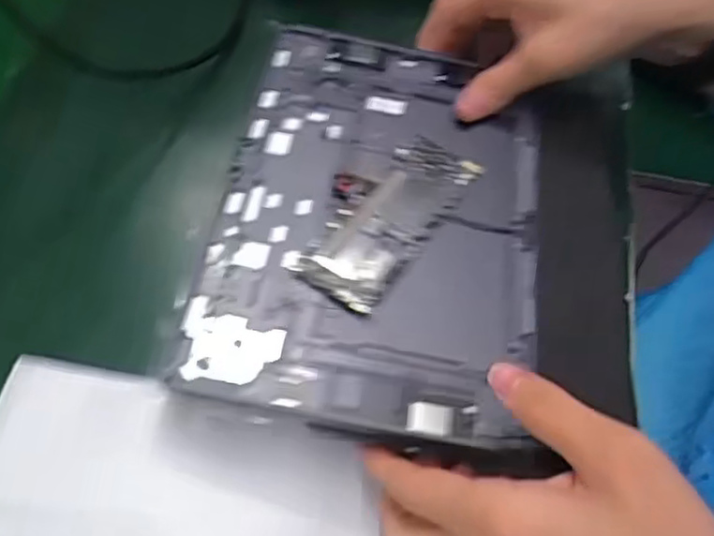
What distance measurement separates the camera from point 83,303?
40.6 cm

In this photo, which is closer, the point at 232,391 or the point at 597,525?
the point at 597,525

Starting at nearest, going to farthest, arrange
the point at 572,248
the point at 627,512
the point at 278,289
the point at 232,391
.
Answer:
the point at 627,512 < the point at 232,391 < the point at 278,289 < the point at 572,248

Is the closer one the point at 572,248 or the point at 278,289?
the point at 278,289

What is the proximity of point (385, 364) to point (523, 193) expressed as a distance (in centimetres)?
13.6

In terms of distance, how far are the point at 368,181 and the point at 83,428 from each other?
0.627 ft

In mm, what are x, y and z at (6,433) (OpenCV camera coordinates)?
(-160, 75, 323)

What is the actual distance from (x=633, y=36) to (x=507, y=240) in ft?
0.451

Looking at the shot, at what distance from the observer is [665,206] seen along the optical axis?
2.261 ft

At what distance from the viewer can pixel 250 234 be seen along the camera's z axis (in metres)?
0.364

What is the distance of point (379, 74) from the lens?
44.4 centimetres

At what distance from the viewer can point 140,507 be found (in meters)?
0.317

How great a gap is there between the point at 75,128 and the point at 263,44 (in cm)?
12.5

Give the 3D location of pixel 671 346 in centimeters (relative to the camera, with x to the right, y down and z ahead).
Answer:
(17.5, 4.4, 39.5)

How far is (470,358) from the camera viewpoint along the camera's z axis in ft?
1.106

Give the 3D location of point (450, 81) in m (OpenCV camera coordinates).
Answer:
(0.059, -0.117, 0.446)

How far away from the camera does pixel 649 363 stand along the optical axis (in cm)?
40.3

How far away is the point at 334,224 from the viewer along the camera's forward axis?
0.371m

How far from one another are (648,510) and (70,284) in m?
0.317

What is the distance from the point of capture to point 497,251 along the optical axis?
0.377 m

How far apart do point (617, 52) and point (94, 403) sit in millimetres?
337

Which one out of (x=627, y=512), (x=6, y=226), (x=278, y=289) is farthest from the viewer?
(x=6, y=226)

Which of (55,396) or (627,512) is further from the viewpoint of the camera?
(55,396)
